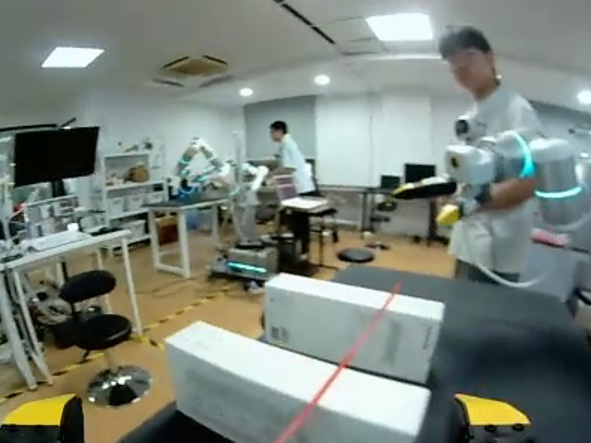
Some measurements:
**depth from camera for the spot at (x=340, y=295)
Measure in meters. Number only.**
0.464

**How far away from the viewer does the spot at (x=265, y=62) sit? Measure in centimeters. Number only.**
405.1

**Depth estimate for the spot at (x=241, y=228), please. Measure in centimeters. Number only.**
312.6

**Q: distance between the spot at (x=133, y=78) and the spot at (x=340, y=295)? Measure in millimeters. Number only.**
4623

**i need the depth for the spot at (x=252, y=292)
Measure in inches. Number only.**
107.2

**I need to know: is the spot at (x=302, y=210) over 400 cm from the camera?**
No.

